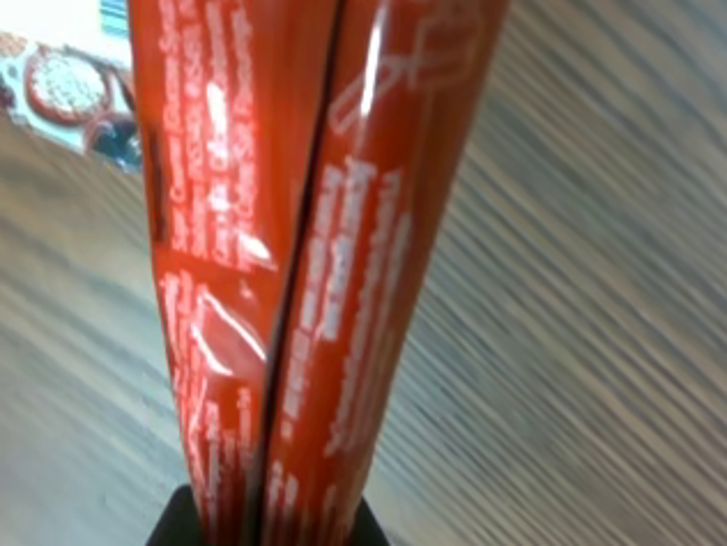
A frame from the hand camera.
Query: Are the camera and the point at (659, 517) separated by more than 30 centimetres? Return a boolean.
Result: false
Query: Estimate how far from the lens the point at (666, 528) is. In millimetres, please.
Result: 183
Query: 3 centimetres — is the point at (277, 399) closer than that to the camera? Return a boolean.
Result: false
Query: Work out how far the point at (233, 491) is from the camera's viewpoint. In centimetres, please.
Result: 6.7
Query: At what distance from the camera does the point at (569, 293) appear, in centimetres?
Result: 17.1
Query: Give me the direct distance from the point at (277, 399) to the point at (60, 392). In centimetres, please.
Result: 18.0
